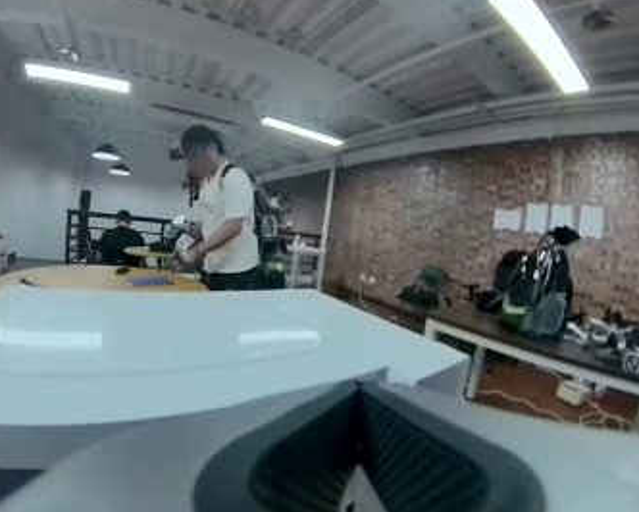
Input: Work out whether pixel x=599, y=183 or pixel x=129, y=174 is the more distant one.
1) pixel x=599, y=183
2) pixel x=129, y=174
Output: 2)
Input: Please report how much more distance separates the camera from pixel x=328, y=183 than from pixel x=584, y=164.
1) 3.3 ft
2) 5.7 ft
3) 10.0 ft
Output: 3)
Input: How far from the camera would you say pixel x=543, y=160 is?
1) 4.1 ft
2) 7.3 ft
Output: 2)
